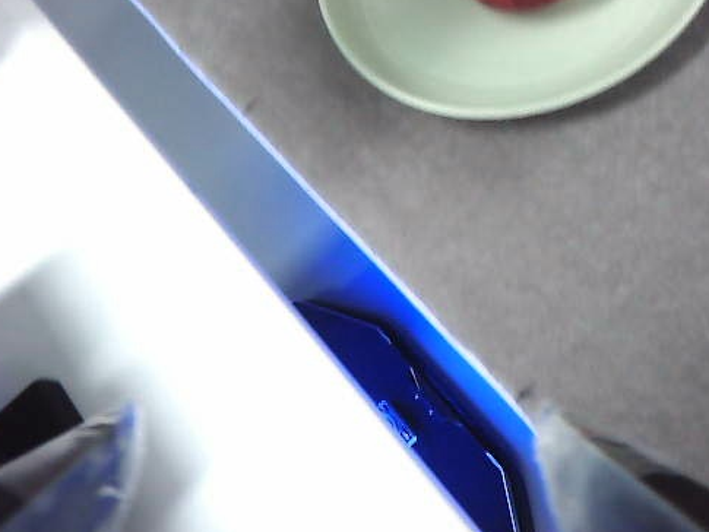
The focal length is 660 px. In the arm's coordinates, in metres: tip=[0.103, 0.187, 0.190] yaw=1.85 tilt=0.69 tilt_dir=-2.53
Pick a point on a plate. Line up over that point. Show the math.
Plate: at (448, 47)
Spot straight below the gripper: (488, 471)
Offset right in the image ≈ 0.011 m (as if seen from straight overhead; perspective puts the point's pixel left of the landing spot)
Offset up in the image ≈ 0.209 m
Image right, in the arm's axes = (cos(yaw), sin(yaw)) = (cos(1.85), sin(1.85)) = (-0.276, 0.961)
Image up, in the arm's axes = (-sin(yaw), cos(yaw)) = (-0.961, -0.276)
Move = offset right × image right + offset up × image up = 0.011 × (-0.276, 0.961) + 0.209 × (-0.961, -0.276) = (-0.204, -0.047) m
New position = tip + move = (0.103, 0.187) + (-0.204, -0.047) = (-0.101, 0.140) m
Length of the move = √((-0.204)² + (-0.047)²) = 0.209 m
Lined up already (within 0.02 m)? 0.209 ≥ 0.02, so no
